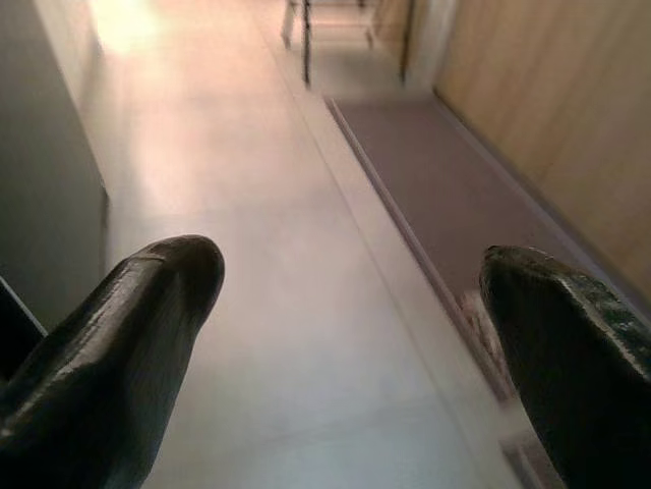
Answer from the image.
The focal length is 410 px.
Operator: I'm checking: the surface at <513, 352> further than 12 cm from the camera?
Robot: No.
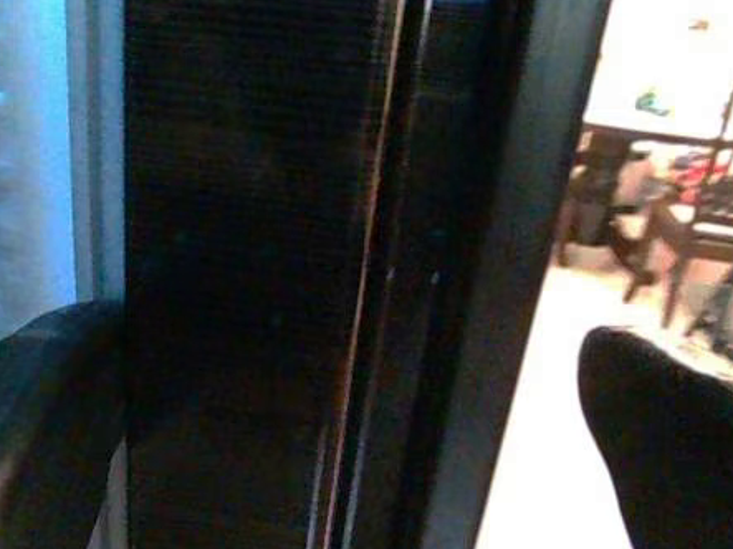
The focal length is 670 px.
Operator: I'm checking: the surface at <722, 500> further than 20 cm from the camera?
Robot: No.
